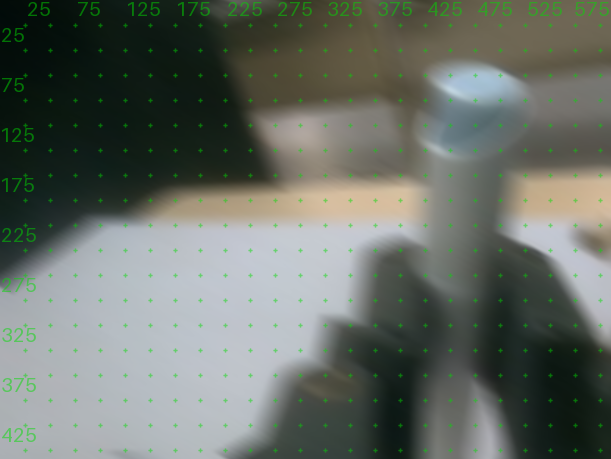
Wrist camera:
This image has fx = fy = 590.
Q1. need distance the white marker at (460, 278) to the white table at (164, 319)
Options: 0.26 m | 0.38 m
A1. 0.38 m

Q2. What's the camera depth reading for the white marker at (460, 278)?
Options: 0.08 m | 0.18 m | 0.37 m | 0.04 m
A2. 0.08 m

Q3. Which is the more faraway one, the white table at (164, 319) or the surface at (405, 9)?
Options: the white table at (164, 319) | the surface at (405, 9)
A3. the surface at (405, 9)

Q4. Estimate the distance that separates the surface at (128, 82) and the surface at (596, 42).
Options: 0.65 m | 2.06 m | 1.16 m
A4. 1.16 m

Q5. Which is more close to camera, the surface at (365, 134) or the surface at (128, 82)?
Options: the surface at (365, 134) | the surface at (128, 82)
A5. the surface at (128, 82)

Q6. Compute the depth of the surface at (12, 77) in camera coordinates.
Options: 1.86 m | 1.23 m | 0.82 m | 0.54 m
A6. 1.23 m

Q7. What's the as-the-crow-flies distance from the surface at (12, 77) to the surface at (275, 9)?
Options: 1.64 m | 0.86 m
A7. 0.86 m

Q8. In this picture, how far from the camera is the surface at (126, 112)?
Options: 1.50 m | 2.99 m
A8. 1.50 m

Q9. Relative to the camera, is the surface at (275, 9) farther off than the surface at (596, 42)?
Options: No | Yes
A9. Yes

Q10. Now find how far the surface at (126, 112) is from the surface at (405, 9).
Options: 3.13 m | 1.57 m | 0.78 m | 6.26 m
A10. 0.78 m

